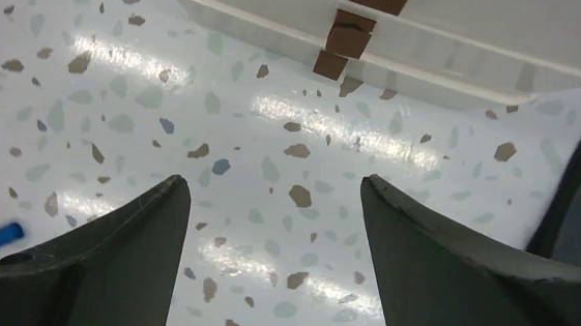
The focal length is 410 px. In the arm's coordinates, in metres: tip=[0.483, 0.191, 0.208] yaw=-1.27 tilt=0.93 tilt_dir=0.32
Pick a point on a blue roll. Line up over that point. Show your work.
Blue roll: at (1, 237)
Spot straight below the gripper: (281, 168)
Offset right in the picture ≈ -0.233 m
Offset up in the picture ≈ -0.058 m
Picture right, in the arm's axes = (cos(yaw), sin(yaw)) = (cos(-1.27), sin(-1.27)) = (0.296, -0.955)
Picture up, in the arm's axes = (-sin(yaw), cos(yaw)) = (0.955, 0.296)
Move = offset right · picture right + offset up · picture up = -0.233 · (0.296, -0.955) + (-0.058) · (0.955, 0.296) = (-0.124, 0.205) m
Target = tip + move = (0.483, 0.191) + (-0.124, 0.205) = (0.359, 0.396) m
Length of the move = √((-0.124)² + 0.205²) = 0.240 m
Already lined up (within 0.02 m)? 0.240 ≥ 0.02, so no
